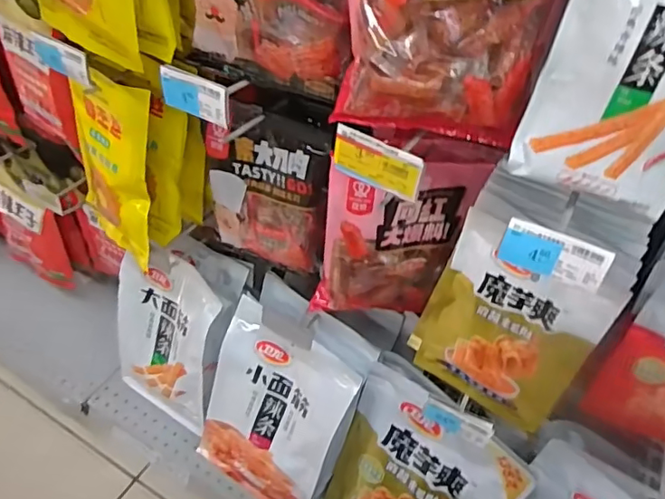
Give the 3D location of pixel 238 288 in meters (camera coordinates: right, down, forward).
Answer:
(-0.153, 0.064, 0.881)

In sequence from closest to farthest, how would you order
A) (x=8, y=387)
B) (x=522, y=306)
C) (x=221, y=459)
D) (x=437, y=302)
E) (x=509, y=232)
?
(x=509, y=232)
(x=522, y=306)
(x=437, y=302)
(x=221, y=459)
(x=8, y=387)

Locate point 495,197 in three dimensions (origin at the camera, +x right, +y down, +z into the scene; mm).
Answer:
(167, -52, 558)

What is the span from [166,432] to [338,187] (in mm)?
682

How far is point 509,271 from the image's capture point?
0.565 m

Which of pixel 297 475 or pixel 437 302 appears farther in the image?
pixel 297 475

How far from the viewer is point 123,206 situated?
74.0cm

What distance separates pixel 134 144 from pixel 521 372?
0.543m

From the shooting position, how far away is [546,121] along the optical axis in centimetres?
45.2

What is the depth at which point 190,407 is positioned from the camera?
0.963 metres

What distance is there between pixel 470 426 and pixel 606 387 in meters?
0.184

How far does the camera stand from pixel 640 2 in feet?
1.286

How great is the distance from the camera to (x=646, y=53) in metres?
0.403

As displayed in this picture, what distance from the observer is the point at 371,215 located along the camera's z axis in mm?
618

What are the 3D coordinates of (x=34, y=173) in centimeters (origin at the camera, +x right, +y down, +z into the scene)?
(-60.8, -15.4, 111.3)

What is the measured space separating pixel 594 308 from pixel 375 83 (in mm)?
299

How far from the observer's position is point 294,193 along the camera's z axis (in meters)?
0.669

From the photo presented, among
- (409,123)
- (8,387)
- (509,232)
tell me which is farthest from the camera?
(8,387)

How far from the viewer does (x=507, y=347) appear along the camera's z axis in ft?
1.981

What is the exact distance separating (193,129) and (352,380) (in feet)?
1.348

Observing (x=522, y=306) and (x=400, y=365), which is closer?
(x=522, y=306)

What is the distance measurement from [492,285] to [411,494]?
387mm

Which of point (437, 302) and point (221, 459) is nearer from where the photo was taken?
point (437, 302)
